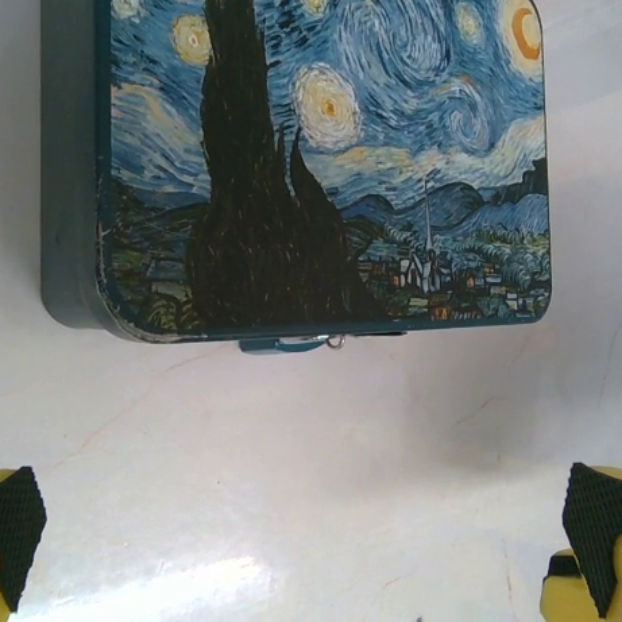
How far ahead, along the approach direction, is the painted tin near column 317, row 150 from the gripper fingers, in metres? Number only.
0.075
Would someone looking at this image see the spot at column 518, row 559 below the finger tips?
yes
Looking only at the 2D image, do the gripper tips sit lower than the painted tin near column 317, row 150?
yes
